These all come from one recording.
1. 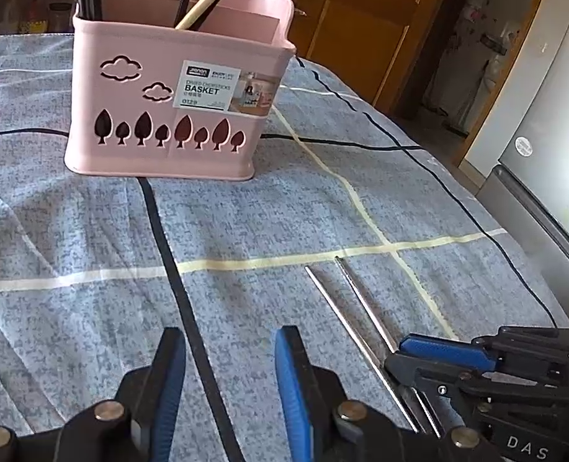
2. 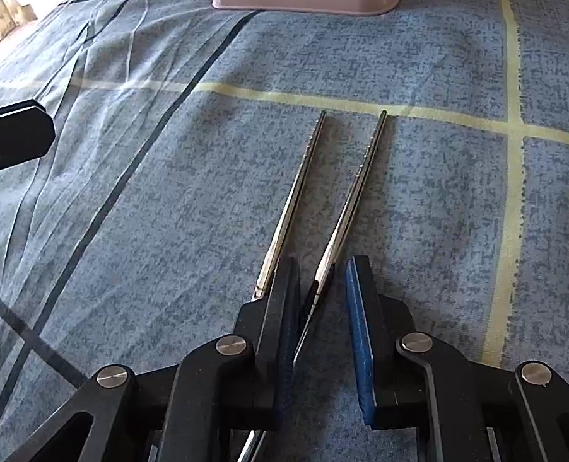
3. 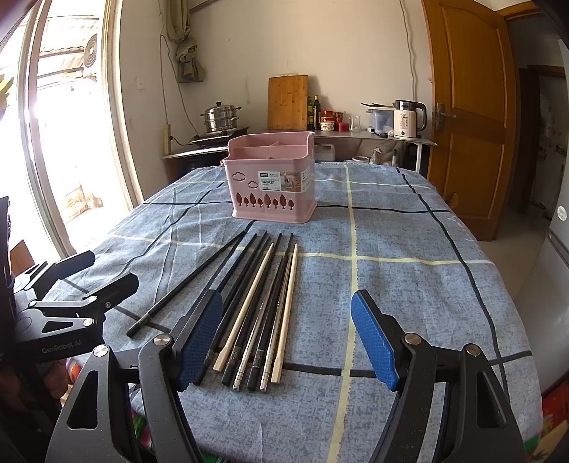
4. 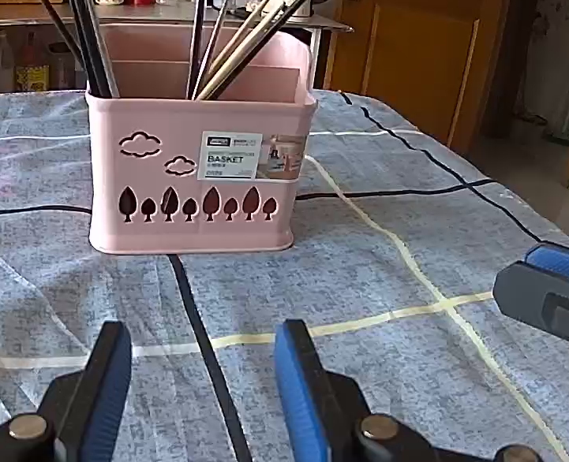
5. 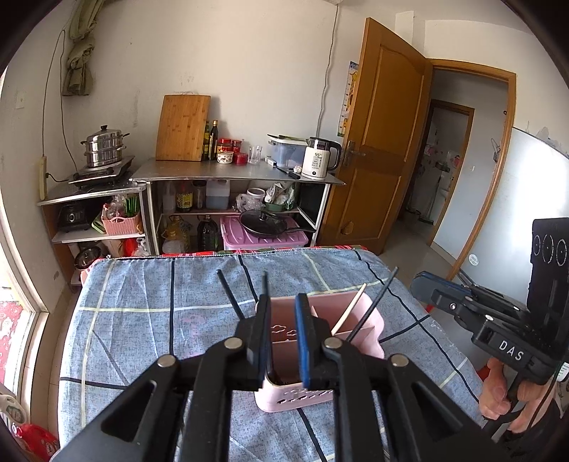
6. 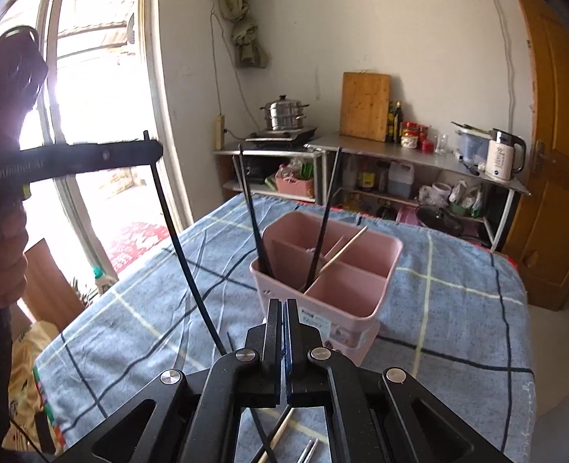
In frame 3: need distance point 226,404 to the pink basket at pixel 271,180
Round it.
31 cm.
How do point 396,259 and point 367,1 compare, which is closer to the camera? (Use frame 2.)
Point 396,259.
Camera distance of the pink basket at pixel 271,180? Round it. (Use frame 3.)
36 cm.
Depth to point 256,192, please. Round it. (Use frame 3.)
38 cm.
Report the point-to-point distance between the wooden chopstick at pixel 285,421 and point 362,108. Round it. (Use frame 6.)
154 cm.
